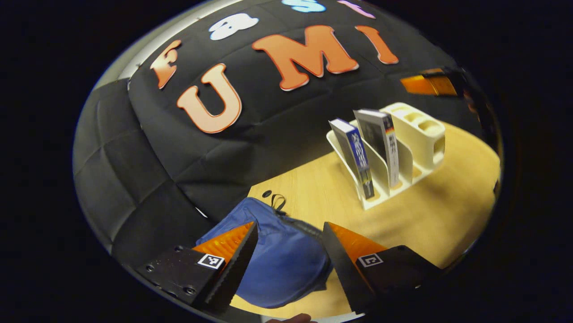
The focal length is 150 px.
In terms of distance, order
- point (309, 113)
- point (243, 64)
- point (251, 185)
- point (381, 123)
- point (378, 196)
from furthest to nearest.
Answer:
point (251, 185), point (309, 113), point (243, 64), point (378, 196), point (381, 123)

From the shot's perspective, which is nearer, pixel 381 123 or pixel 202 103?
pixel 381 123

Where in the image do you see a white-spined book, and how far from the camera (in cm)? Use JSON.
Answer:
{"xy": [385, 143], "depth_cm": 28.9}

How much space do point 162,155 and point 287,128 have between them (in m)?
0.766

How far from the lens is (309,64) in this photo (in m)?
0.422

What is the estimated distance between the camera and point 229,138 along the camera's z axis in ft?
2.082

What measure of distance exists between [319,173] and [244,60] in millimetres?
633

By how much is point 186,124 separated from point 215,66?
1.122 ft

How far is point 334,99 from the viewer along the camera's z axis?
1.749ft

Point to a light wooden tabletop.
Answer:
(429, 215)

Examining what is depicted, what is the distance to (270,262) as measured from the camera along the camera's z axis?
0.256 meters

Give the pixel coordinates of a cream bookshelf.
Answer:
(416,134)

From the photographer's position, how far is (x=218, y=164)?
2.368 feet

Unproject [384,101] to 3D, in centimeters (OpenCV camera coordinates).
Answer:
(49.6, -36.5, 51.9)

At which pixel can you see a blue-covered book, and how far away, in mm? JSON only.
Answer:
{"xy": [358, 157], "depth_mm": 295}

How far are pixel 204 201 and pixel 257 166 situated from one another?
17.72 inches

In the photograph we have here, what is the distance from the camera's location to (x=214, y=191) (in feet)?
2.591

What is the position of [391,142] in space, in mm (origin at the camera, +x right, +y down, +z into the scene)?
(255, -62, 272)

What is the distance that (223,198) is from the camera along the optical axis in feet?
2.686

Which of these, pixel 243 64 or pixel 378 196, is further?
pixel 243 64

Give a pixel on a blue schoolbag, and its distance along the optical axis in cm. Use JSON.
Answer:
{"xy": [282, 264], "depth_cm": 23.8}

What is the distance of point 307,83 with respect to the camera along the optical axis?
0.485 m
